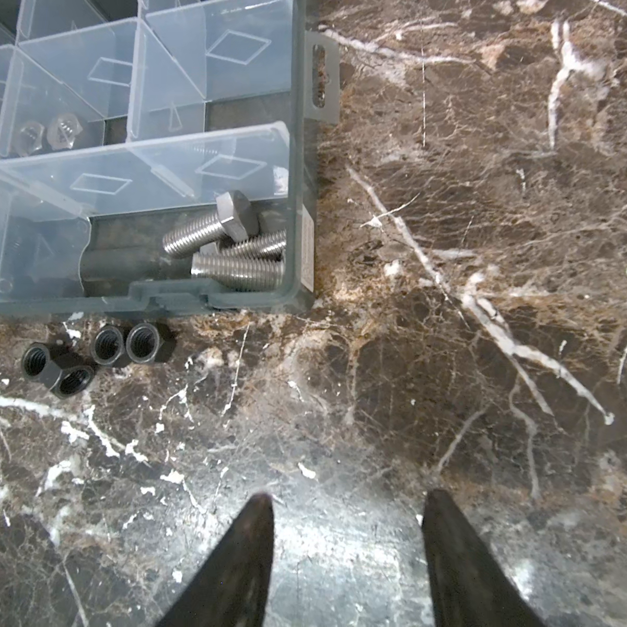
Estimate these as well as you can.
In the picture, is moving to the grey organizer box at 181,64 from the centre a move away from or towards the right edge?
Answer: away from
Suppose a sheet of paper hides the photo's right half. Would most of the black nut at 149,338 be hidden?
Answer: no
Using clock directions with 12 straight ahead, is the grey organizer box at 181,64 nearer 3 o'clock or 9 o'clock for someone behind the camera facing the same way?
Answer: 9 o'clock
